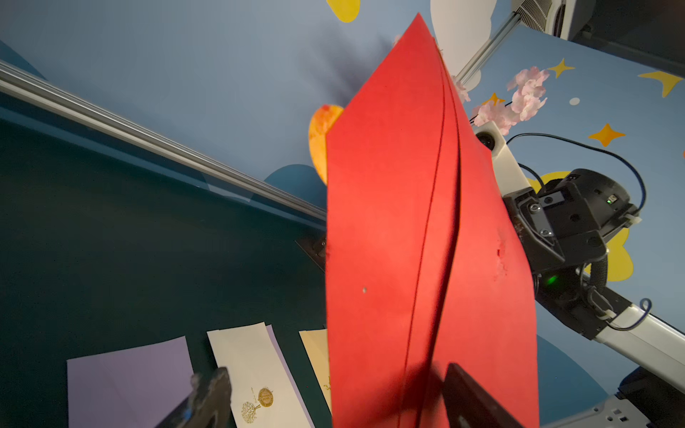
required lateral move for the paper seen at (407, 222)	right
gripper advance needed to reach the paper seen at (407, 222) (mm)	22
